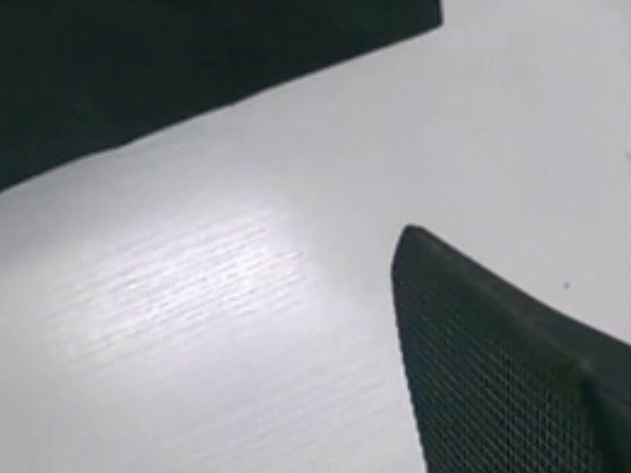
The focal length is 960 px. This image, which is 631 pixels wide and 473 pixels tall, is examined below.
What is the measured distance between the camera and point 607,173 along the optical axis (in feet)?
1.617

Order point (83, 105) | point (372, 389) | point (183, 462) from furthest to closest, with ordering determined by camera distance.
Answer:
1. point (372, 389)
2. point (183, 462)
3. point (83, 105)

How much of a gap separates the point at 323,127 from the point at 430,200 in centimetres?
6.9

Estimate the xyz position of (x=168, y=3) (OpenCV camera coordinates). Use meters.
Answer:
(-0.050, -0.080, 0.322)

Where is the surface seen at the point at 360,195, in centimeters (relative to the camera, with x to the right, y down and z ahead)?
(1.8, -1.7, 40.2)

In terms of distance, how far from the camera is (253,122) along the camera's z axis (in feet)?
1.189

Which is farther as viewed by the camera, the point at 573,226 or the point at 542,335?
the point at 573,226

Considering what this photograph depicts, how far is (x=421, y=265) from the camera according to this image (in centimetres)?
14.1

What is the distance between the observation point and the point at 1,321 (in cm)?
32.0

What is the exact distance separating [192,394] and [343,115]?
12.5 cm

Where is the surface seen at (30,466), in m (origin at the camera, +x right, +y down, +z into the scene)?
(-0.103, 0.083, 0.341)

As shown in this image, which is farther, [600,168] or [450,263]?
[600,168]

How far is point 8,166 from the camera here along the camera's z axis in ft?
0.993

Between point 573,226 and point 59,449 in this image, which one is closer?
point 59,449

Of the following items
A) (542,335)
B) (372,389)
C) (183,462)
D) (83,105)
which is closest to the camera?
(542,335)

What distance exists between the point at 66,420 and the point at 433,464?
23.7 centimetres

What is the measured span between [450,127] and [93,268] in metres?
0.172

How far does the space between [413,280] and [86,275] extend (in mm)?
215

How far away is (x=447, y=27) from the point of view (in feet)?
1.343

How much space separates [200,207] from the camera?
35.7cm

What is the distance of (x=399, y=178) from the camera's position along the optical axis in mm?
413

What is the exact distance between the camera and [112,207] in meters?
0.335
